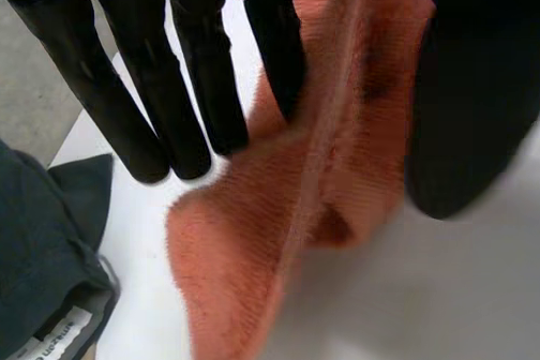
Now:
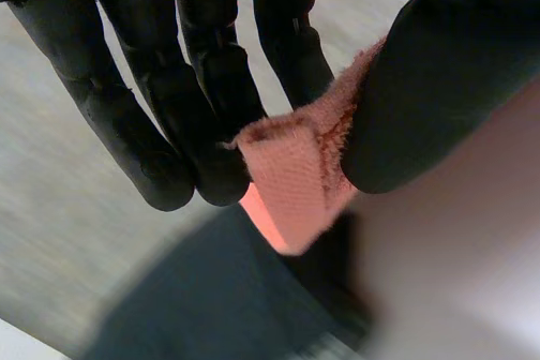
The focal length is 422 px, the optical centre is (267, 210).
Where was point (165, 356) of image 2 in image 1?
out of view
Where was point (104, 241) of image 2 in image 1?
out of view
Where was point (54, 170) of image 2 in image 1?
out of view
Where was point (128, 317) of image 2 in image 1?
out of view
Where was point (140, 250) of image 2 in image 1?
out of view
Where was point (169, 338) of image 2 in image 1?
out of view
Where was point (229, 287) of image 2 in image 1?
out of view
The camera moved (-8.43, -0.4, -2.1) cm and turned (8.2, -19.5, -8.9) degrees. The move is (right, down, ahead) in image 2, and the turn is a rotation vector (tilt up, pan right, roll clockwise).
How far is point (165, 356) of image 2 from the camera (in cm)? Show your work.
In image 1: out of view, so can't triangulate
Estimated depth ≈ 26.8 cm
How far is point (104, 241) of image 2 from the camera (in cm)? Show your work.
In image 1: out of view, so can't triangulate
Estimated depth ≈ 59.4 cm
